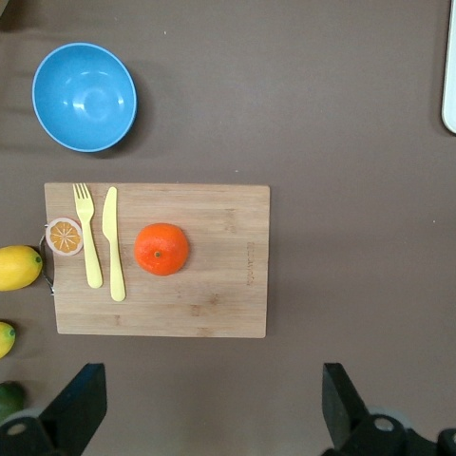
* **fingertips nearer the orange at (161,244) or the cutting board at (215,298):** the orange
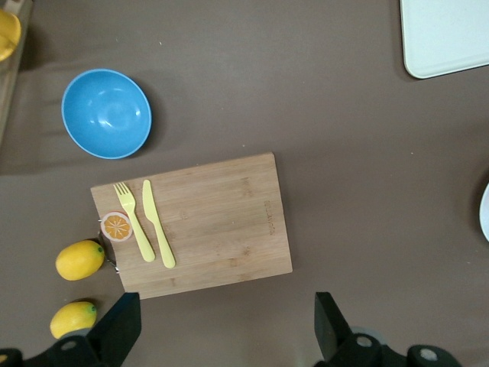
* **fingertips nearer the cutting board at (221,210) or the orange at (116,227):** the cutting board
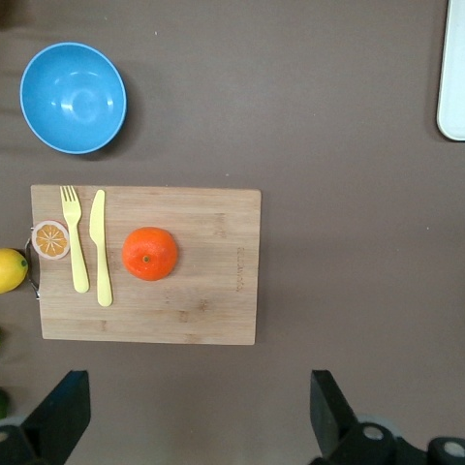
* **fingertips nearer the orange at (149,247) or the yellow knife:** the orange
